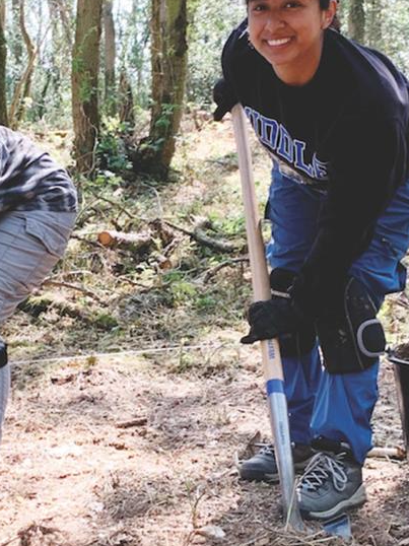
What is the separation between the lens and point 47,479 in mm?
3951

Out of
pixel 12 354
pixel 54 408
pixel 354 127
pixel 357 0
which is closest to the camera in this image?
pixel 354 127

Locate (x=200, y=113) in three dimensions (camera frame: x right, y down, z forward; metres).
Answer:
(-0.11, -3.35, 21.41)

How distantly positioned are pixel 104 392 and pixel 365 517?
1990 mm

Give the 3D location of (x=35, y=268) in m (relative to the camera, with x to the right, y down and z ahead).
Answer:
(-0.59, -0.02, 3.44)

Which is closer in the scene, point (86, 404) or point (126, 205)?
point (86, 404)

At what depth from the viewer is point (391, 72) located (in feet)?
11.1

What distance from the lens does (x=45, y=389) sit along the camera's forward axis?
17.3 ft

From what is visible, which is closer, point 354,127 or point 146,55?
point 354,127

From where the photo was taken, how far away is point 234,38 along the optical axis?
364 centimetres

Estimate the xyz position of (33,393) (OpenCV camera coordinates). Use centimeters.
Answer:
(-89, 63, 521)

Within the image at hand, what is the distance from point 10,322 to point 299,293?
150 inches

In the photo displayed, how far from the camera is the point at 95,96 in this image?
1122 cm

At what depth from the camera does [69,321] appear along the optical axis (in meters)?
6.71

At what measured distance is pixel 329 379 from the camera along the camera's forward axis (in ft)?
11.5

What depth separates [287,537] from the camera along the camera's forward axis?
3143 mm

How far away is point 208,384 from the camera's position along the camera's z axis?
5296 mm

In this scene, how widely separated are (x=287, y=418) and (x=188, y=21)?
930 centimetres

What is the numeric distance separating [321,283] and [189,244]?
503 cm

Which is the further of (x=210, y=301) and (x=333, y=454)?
(x=210, y=301)

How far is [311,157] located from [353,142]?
359 mm

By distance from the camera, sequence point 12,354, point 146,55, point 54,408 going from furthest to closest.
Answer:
point 146,55 > point 12,354 > point 54,408

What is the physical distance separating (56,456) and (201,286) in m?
3.25
